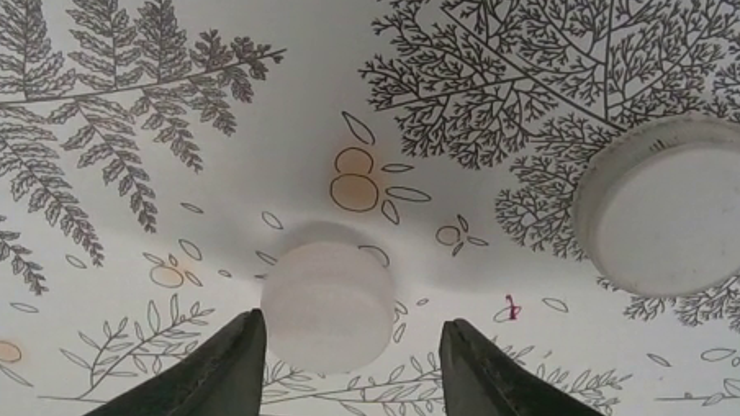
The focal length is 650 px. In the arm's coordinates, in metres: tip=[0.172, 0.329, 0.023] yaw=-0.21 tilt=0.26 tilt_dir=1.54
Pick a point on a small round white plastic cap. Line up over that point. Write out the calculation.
Small round white plastic cap: at (328, 297)
Spot straight below the gripper: (350, 327)
Offset right in the image ≈ -0.005 m
Offset up in the image ≈ 0.010 m
Image right, in the arm's axes = (cos(yaw), sin(yaw)) = (cos(-0.21), sin(-0.21)) = (0.978, -0.208)
Image up, in the arm's axes = (-sin(yaw), cos(yaw)) = (0.208, 0.978)
Move = offset right * image right + offset up * image up = -0.005 * (0.978, -0.208) + 0.010 * (0.208, 0.978) = (-0.003, 0.011) m
New position = tip + move = (0.172, 0.329) + (-0.003, 0.011) = (0.169, 0.340) m
Length of the move = sqrt((-0.003)^2 + 0.011^2) = 0.011 m
Lined up before the move (within 0.02 m)? 0.011 < 0.02, so yes
